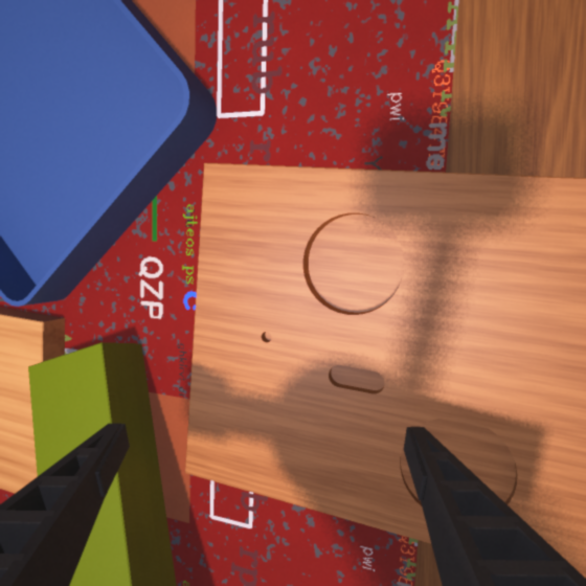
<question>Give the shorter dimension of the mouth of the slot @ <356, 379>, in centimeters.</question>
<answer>1</answer>
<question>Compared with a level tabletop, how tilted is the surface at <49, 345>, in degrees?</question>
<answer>90</answer>
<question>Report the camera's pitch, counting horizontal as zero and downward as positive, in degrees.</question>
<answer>71</answer>
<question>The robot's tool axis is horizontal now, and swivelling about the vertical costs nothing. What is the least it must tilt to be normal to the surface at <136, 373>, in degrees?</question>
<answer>0</answer>
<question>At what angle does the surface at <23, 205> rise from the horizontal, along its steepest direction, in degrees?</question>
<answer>0</answer>
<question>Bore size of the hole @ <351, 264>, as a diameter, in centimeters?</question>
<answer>4</answer>
